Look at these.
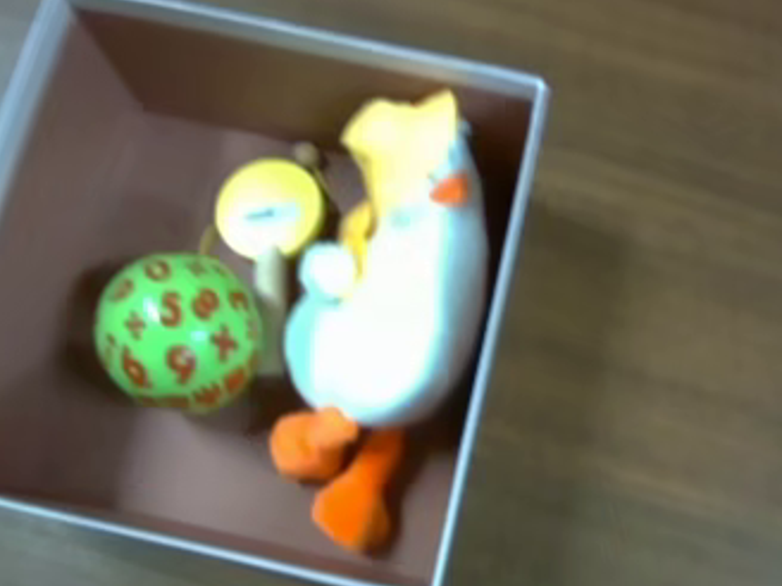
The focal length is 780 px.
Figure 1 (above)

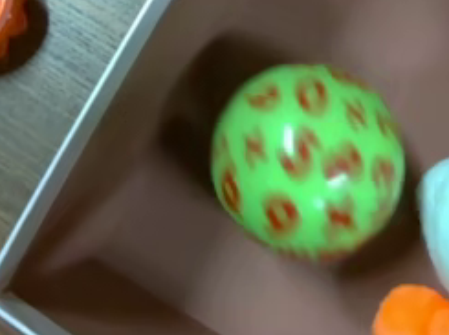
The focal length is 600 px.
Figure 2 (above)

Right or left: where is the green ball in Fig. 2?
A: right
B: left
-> A
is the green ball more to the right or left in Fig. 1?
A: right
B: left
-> B
